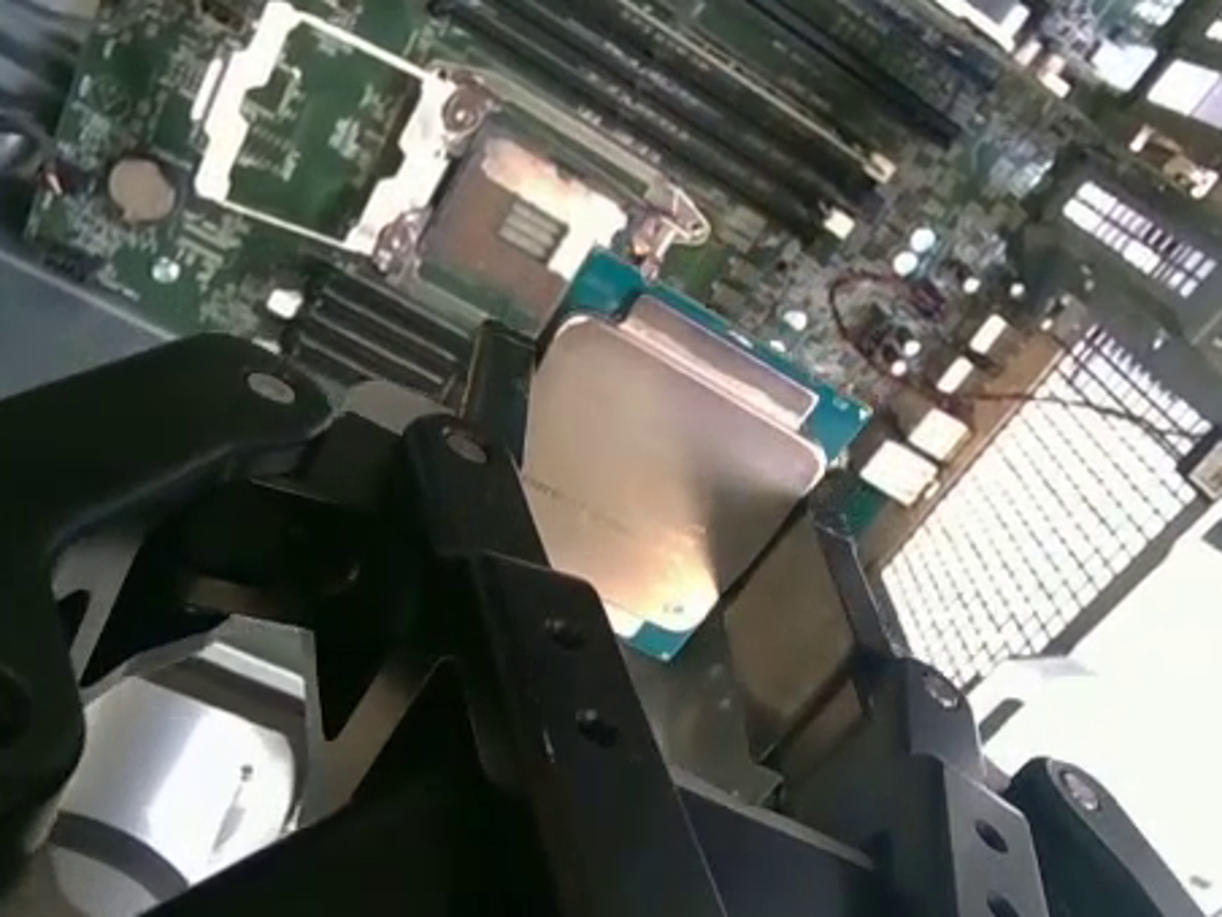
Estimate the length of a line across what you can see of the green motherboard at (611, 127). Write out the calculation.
Physical span ≈ 32.5 cm
Edge pixels: (60, 127), (1090, 127)
Span in the image = 1090 - 60 = 1030 px
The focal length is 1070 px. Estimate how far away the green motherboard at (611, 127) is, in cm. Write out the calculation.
Distance from the camera = focal length × physical span / span in the image = 1070 × 32.5 / 1030 = 33.8 cm
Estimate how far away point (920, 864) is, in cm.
8.7
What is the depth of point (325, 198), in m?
0.346
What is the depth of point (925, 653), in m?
0.334
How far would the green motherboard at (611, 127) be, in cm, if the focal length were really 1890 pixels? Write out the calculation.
Distance from the camera = focal length × physical span / span in the image = 1890 × 32.5 / 1030 = 59.6 cm
